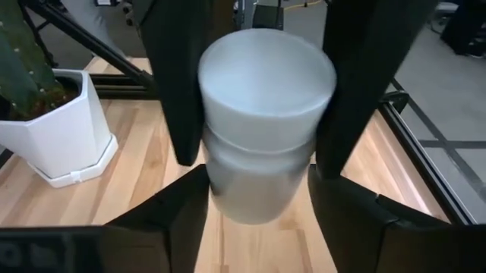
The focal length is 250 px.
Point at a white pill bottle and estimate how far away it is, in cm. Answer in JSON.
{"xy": [261, 130], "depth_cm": 5.8}
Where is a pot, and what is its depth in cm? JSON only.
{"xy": [61, 130], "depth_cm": 32.7}
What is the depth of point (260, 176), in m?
0.071
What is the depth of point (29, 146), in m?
0.323
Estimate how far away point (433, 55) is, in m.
2.640
